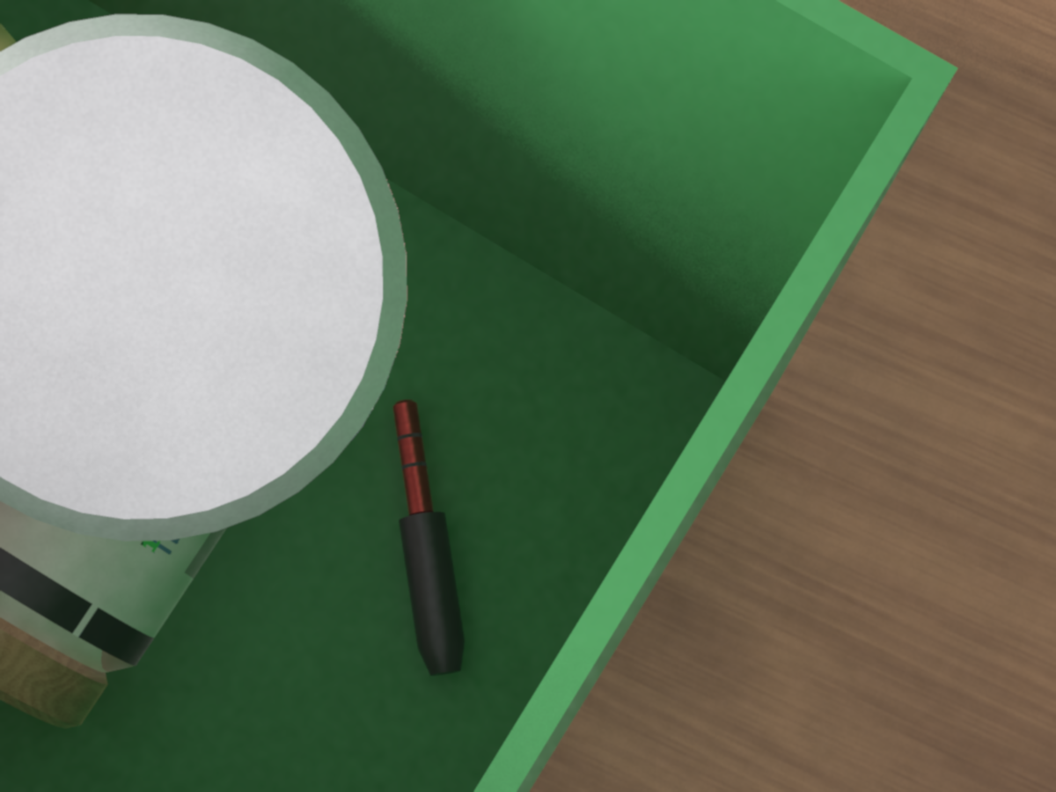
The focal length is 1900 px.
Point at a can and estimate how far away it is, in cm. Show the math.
Position in the image: (182, 278)
Opposite edges: (203, 23), (203, 533)
Size in pixels = 533 − 23 = 510 px
True size ≈ 8.2 cm
Distance from the camera = focal length × true size / size in pixels = 1900 × 8.2 / 510 = 30.5 cm
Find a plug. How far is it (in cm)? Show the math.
Position in the image: (427, 554)
Opposite edges: (403, 399), (445, 673)
Size in pixels = √((445 − 403)² + (673 − 399)²) = 277 px
True size ≈ 7.0 cm
Distance from the camera = focal length × true size / size in pixels = 1900 × 7.0 / 277 = 48.0 cm
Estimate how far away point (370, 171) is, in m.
0.307
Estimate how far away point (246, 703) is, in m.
0.472
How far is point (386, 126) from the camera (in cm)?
45.6
